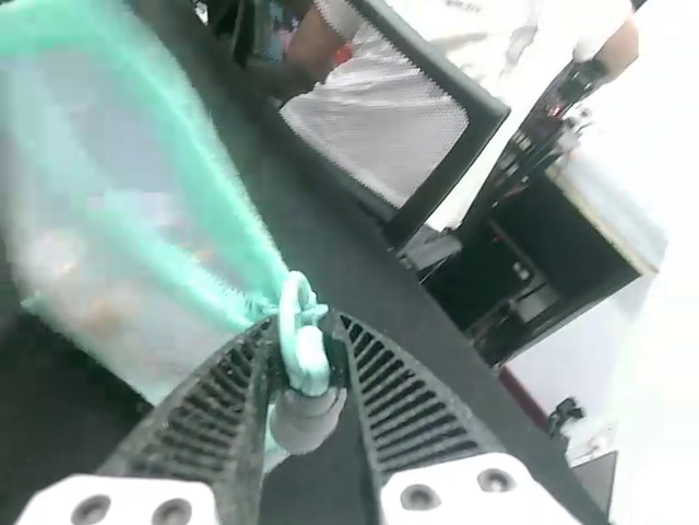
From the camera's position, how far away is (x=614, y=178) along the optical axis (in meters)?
1.665

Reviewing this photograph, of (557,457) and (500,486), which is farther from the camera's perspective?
(557,457)

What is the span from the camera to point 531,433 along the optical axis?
19.94 inches

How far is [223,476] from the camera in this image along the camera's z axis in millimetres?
82

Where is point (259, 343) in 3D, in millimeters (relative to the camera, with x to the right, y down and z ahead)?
(-20, 21, 118)

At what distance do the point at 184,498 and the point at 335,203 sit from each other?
20.47 inches

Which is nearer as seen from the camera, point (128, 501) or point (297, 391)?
point (128, 501)

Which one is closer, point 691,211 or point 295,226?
point 295,226

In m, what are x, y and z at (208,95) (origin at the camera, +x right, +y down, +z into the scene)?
(-0.157, -0.184, 0.577)

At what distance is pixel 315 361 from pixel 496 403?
1.437 ft

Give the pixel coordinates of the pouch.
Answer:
[121,219]

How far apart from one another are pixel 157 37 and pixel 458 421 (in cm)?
63.3

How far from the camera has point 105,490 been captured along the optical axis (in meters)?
0.073

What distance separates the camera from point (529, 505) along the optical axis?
2.85 inches

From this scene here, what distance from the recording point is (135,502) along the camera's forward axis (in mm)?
71

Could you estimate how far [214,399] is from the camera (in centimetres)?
9.8

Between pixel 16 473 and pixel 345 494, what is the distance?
7.73 inches

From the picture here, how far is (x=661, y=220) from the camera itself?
5.205ft
